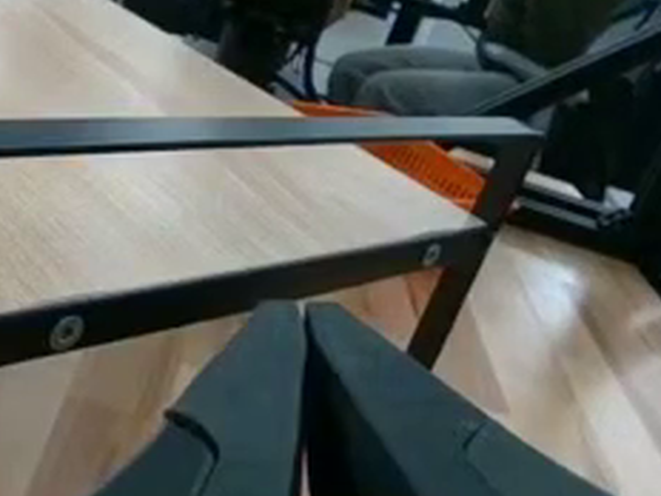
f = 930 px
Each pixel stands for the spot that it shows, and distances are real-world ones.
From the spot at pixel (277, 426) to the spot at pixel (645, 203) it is 773 millimeters.
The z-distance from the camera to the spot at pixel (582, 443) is 508 millimeters.
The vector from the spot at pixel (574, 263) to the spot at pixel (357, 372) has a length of 699 millimeters.
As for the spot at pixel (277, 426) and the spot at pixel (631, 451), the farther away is the spot at pixel (631, 451).
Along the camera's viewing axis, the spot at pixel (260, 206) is 248 millimeters out.
